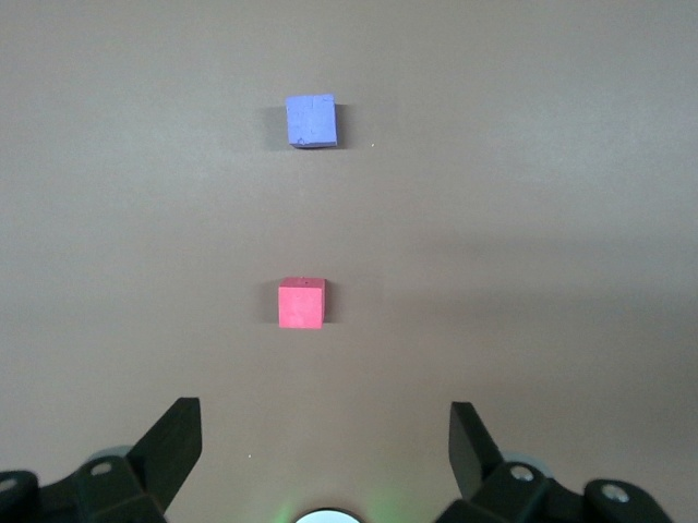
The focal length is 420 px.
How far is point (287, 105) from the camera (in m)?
0.53
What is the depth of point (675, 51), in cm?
57.8
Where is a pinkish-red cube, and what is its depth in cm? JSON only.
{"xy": [302, 302], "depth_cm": 58.3}
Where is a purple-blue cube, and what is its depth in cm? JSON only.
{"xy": [311, 121], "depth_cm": 53.9}
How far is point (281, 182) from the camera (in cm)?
61.1
